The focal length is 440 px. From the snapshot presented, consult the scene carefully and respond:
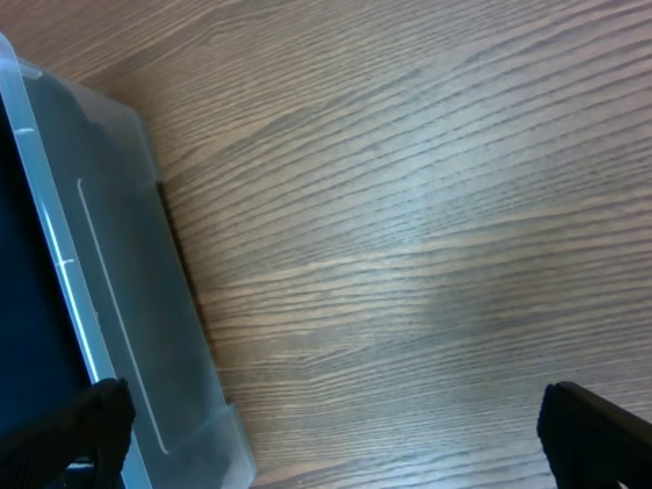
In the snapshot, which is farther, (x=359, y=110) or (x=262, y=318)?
(x=262, y=318)

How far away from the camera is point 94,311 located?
10.41 inches

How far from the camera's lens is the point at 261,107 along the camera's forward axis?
1.185 feet

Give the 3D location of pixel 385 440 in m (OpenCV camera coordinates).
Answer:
(0.048, 0.158, 0.353)

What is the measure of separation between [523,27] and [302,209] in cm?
20.6

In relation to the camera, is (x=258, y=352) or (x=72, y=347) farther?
(x=258, y=352)

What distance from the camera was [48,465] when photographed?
0.230 feet

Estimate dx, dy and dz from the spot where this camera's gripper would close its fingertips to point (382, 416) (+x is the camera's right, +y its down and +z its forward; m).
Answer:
(0.044, 0.103, 0.257)

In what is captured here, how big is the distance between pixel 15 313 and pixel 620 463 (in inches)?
12.57

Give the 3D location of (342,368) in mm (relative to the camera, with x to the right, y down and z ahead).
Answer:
(14, 101, 359)

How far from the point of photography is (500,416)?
325 millimetres

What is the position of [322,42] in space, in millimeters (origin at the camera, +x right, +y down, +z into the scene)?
(-2, -157, 342)

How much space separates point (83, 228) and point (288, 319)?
168mm

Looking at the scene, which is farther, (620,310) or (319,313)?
(319,313)

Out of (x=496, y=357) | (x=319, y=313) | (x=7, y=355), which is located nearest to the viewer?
(x=7, y=355)

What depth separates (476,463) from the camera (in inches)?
13.11

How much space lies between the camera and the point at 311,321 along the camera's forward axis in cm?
36.4

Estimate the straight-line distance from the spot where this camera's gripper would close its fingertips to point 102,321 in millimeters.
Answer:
223

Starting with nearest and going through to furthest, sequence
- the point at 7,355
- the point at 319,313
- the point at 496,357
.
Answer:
the point at 7,355, the point at 496,357, the point at 319,313

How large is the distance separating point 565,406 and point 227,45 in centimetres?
36.6

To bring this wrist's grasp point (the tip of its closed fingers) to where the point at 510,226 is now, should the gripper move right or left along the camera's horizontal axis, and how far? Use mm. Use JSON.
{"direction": "right", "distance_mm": 130}

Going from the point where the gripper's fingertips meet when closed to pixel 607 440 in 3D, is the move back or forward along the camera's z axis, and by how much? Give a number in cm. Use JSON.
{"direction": "back", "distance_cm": 2.3}

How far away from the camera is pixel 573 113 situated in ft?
0.96

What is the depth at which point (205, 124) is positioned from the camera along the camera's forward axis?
14.85 inches

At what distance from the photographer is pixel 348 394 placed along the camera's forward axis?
35.9 cm

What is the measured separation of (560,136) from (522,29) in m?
0.08

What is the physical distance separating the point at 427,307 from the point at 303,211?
12.3 cm
